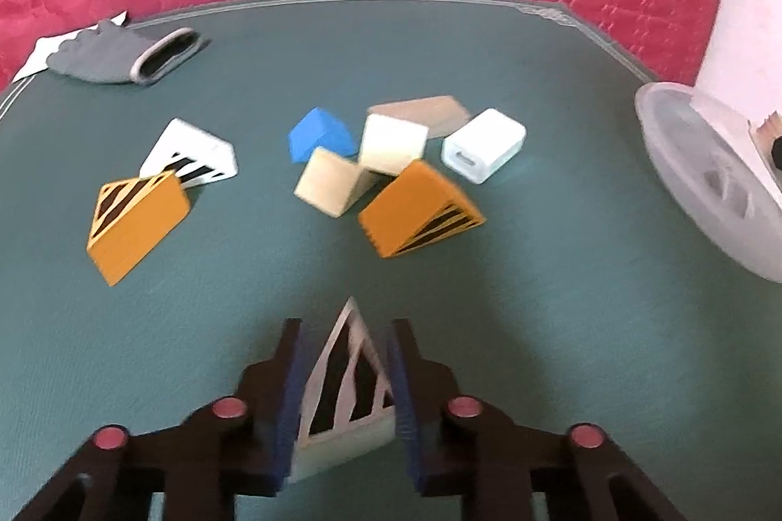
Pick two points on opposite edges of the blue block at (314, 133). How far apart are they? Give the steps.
Real size ≈ 3.7 cm
Endpoints: (287, 137), (348, 130)
Size in the image = sqrt((348 - 287)^2 + (137 - 130)^2) = 61 px
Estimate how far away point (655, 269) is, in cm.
17.9
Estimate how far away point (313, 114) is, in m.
0.234
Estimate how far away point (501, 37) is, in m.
0.380
